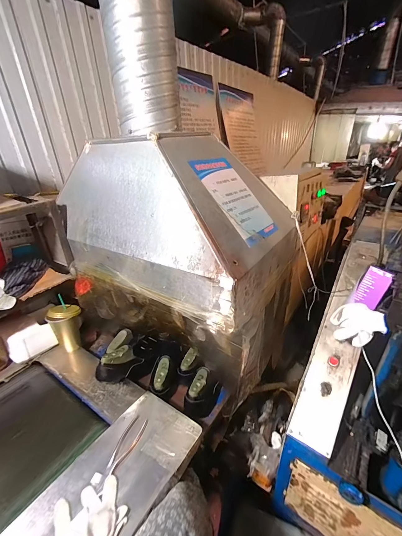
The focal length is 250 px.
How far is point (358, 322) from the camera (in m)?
0.667
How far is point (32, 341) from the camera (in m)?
0.911
